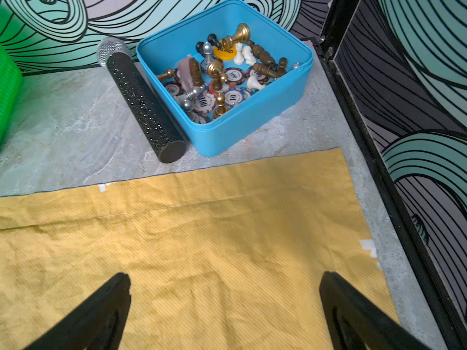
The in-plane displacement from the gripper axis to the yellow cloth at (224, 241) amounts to 0.1 inches right and 2.8 inches down.
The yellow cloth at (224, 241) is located 4.8 inches from the end effector's fingertips.
